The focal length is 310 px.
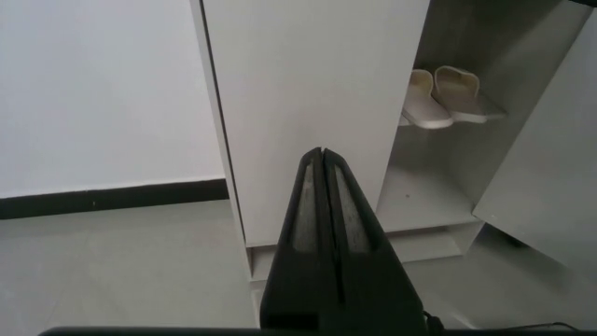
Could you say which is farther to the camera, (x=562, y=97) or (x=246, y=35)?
(x=562, y=97)

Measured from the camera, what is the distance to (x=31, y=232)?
75.3 centimetres

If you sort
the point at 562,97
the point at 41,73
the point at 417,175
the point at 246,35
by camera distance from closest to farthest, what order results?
the point at 246,35, the point at 562,97, the point at 41,73, the point at 417,175

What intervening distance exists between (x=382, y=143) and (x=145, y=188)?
2.011 ft

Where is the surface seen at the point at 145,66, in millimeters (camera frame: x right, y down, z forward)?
(-300, -204, 597)

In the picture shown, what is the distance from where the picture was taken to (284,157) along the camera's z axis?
0.43 m

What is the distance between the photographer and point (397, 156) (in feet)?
2.50

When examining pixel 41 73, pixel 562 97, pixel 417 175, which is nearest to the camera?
pixel 562 97

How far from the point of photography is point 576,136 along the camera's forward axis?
458mm

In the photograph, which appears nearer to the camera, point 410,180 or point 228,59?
point 228,59

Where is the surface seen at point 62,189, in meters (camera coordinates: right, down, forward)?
(-0.584, 0.047, 0.752)

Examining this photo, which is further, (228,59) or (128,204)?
(128,204)

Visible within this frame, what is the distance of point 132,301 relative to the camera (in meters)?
0.64

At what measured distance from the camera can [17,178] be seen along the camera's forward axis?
0.71m

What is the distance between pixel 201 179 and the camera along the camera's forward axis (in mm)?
795

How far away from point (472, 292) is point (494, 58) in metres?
0.49

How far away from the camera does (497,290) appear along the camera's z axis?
2.226ft

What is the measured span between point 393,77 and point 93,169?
2.330 ft

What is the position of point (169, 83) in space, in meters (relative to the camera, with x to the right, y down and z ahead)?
(-0.264, -0.179, 0.624)

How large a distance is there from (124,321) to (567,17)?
2.984ft

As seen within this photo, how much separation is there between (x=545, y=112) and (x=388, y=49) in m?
0.30

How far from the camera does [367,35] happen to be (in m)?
0.34

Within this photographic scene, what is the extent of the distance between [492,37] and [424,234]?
0.45 m
